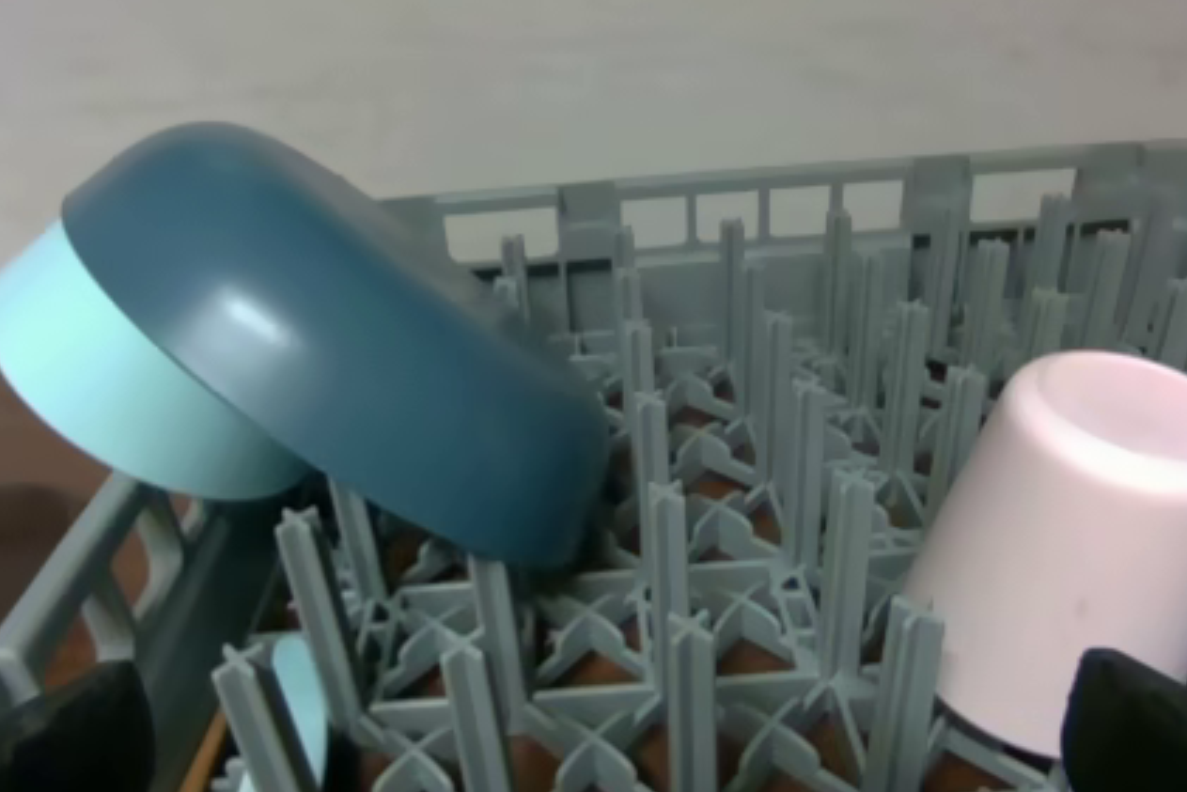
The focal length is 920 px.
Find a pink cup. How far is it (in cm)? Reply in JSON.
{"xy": [1089, 545], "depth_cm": 20.5}
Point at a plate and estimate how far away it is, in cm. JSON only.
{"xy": [387, 319], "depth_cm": 24.3}
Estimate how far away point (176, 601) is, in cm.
28.4
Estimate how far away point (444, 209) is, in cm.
48.0
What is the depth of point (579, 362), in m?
0.490
